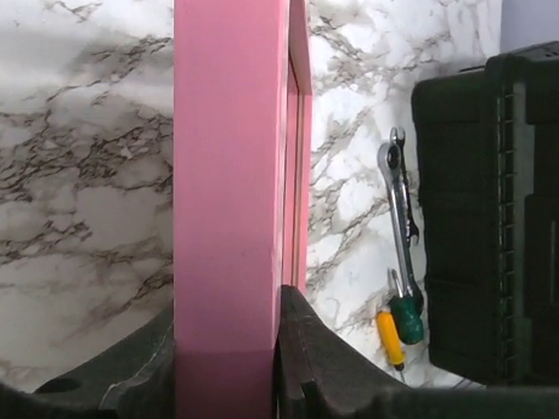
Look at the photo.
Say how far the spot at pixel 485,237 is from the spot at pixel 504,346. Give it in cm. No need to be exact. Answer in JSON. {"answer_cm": 14}
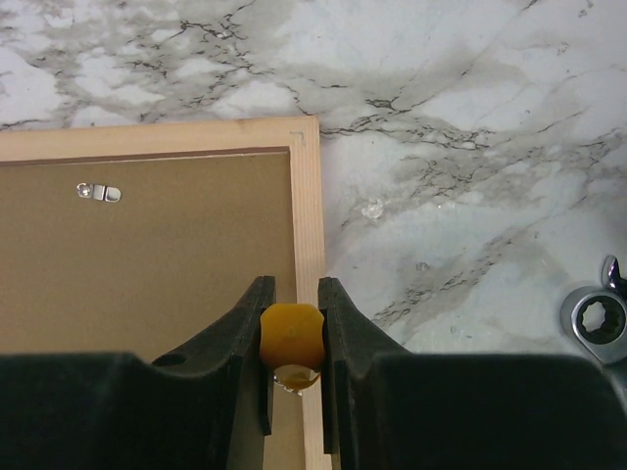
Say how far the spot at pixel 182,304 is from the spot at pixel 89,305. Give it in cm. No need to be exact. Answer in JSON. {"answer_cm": 5}
